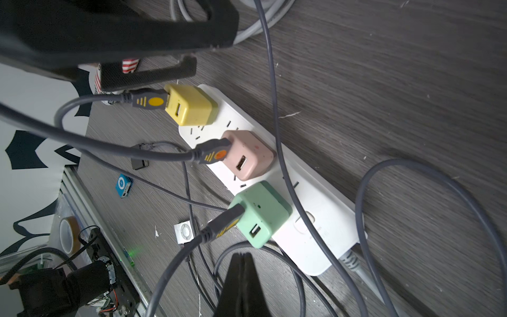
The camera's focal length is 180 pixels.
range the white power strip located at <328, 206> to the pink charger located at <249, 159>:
0.080 m
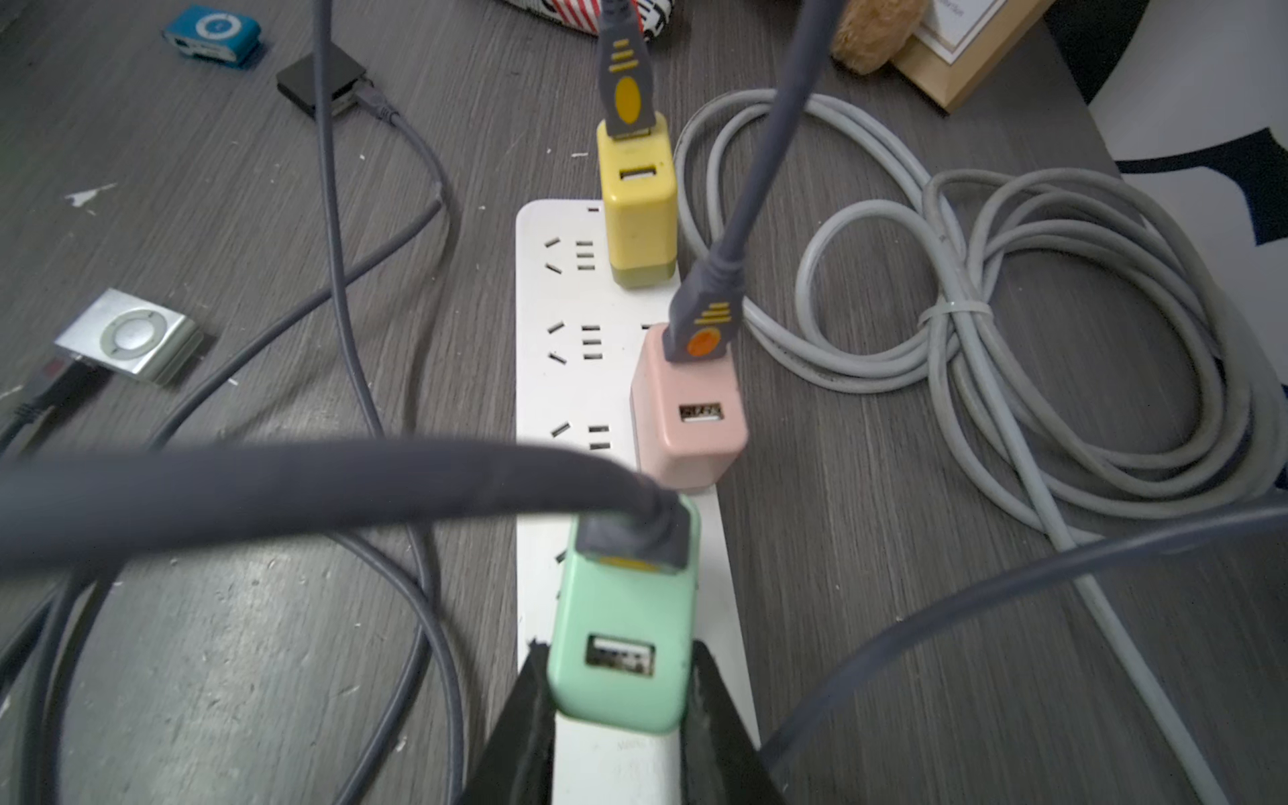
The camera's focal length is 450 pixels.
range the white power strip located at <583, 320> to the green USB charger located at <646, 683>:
0.142 m
